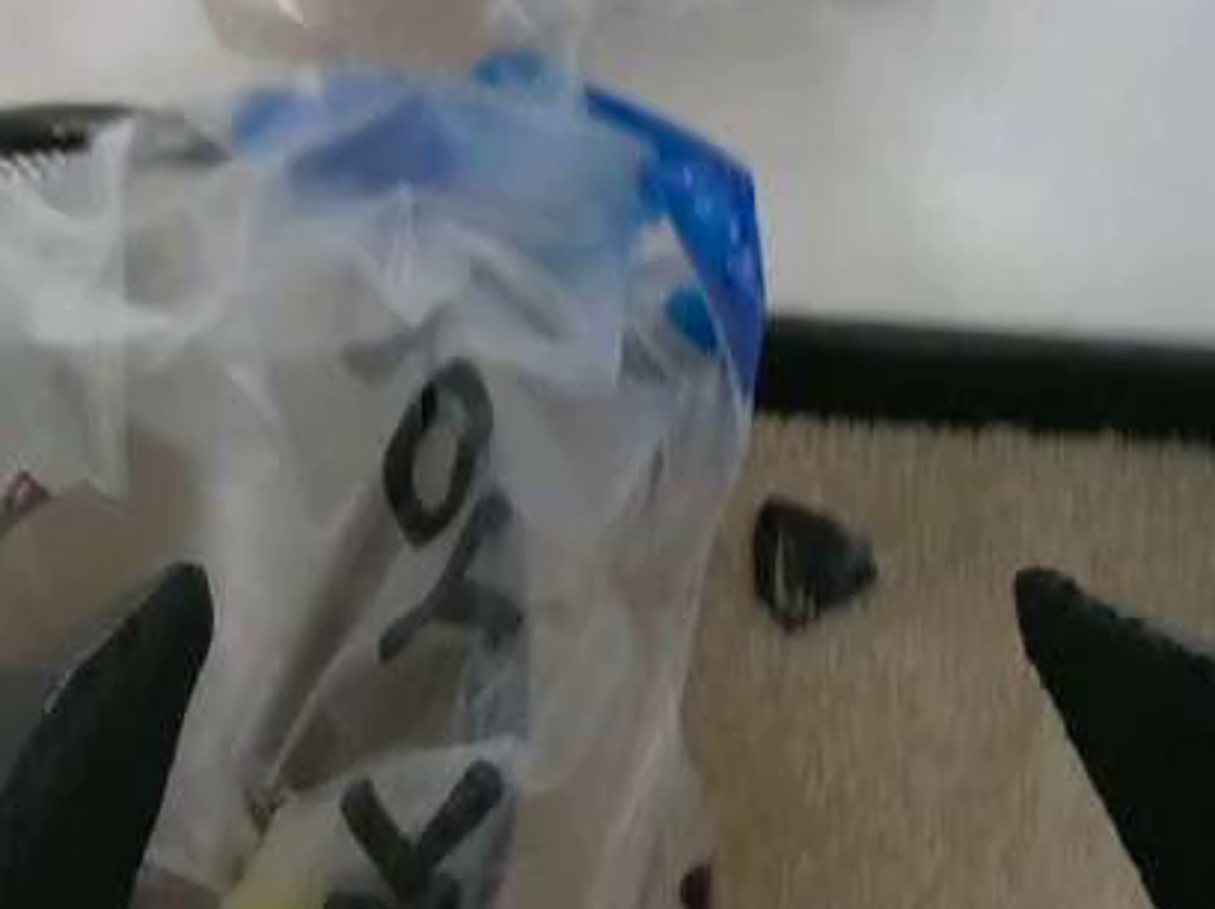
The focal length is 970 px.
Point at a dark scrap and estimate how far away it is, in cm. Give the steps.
Position in the image: (806, 562)
Edges: (752, 583), (847, 528)
Size in pixels = √((847 − 752)² + (583 − 528)²) = 110 px
True size ≈ 5.3 cm
Distance from the camera = focal length × true size ÷ size in pixels = 970 × 5.3 ÷ 110 = 46.7 cm
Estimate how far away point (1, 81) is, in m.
0.45
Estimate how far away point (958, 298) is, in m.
0.45
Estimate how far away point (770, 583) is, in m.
0.46
